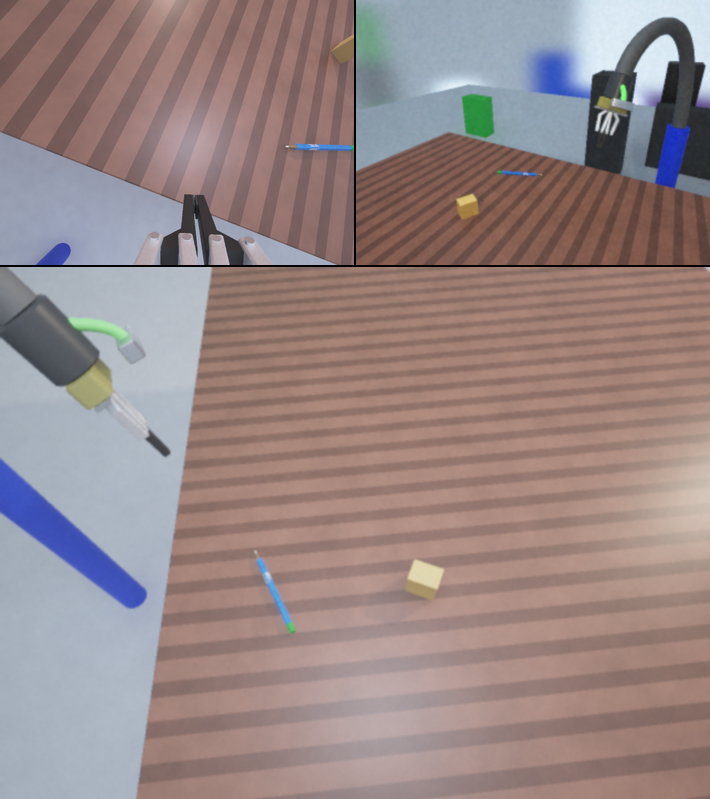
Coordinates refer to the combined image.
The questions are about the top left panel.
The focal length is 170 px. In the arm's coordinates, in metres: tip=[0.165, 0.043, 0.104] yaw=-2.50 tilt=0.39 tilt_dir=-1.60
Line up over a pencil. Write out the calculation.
Pencil: at (321, 147)
Spot straight below the gripper: (172, 188)
Offset right in the picture ≈ 0.229 m
Offset up in the picture ≈ 0.064 m
Picture right, in the arm's axes = (cos(yaw), sin(yaw)) = (cos(-2.50), sin(-2.50)) = (-0.801, -0.598)
Picture up, in the arm's axes = (-sin(yaw), cos(yaw)) = (0.598, -0.801)
Move = offset right × picture right + offset up × picture up = 0.229 × (-0.801, -0.598) + 0.064 × (0.598, -0.801) = (-0.145, -0.188) m
Target = tip + move = (0.165, 0.043) + (-0.145, -0.188) = (0.020, -0.145) m
Distance to move = √((-0.145)² + (-0.188)²) = 0.237 m
Lined up already (within 0.02 m)? 0.237 ≥ 0.02, so no
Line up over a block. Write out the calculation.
Block: at (345, 50)
Spot straight below the gripper: (172, 188)
Offset right in the picture ≈ 0.306 m
Offset up in the picture ≈ 0.246 m
Picture right, in the arm's axes = (cos(yaw), sin(yaw)) = (cos(-2.50), sin(-2.50)) = (-0.801, -0.598)
Picture up, in the arm's axes = (-sin(yaw), cos(yaw)) = (0.598, -0.801)
Move = offset right × picture right + offset up × picture up = 0.306 × (-0.801, -0.598) + 0.246 × (0.598, -0.801) = (-0.098, -0.380) m
Target = tip + move = (0.165, 0.043) + (-0.098, -0.380) = (0.067, -0.337) m
Distance to move = √((-0.098)² + (-0.380)²) = 0.392 m
Lined up already (within 0.02 m)? 0.392 ≥ 0.02, so no
